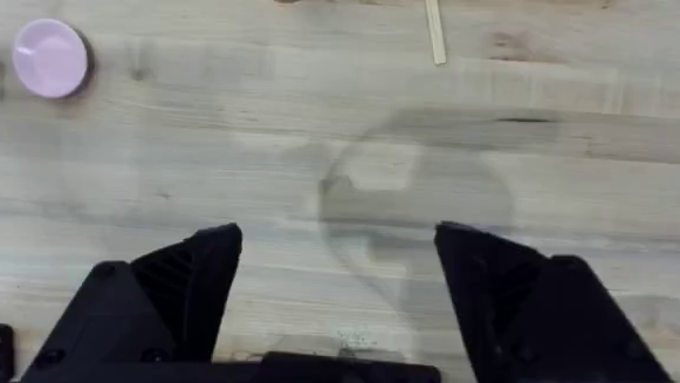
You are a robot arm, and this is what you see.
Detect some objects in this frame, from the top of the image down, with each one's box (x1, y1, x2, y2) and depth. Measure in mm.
wooden stick: [426, 0, 447, 64], 432 mm
pink bowl: [13, 19, 89, 98], 451 mm

